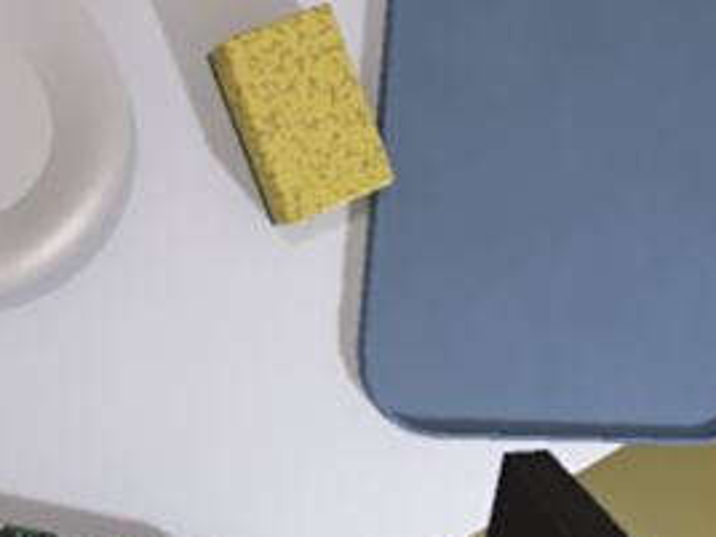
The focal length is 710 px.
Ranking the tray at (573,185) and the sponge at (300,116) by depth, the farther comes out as the tray.
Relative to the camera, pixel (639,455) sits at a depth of 51 cm.
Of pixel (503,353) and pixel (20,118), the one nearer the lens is pixel (20,118).
